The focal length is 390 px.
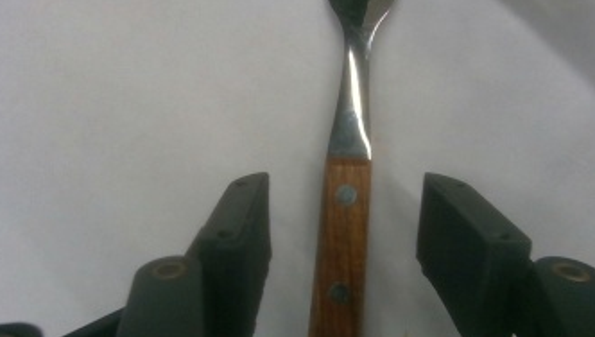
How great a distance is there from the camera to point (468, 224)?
0.073 meters

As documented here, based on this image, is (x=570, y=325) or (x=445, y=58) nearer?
(x=570, y=325)

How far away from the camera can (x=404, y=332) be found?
0.116 metres

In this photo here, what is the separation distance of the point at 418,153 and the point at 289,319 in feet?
0.216

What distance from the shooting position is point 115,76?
0.135 metres

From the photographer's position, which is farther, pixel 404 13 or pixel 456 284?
pixel 404 13

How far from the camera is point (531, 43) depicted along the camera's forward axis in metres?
0.119

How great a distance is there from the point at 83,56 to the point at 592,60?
0.545ft

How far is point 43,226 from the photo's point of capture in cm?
13.3

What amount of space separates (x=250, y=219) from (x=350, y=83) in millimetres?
60

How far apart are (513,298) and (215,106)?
0.100m

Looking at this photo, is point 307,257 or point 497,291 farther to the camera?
point 307,257

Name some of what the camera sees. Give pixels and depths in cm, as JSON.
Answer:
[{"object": "fork", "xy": [346, 196], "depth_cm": 11.0}]

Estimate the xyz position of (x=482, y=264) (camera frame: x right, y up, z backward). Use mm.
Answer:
(33, -17, -68)

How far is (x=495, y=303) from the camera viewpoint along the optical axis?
6.8cm

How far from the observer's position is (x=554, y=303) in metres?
0.056

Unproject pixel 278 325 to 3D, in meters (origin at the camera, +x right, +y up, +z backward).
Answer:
(-0.006, -0.049, -0.121)

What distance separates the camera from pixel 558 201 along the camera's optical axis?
114 millimetres
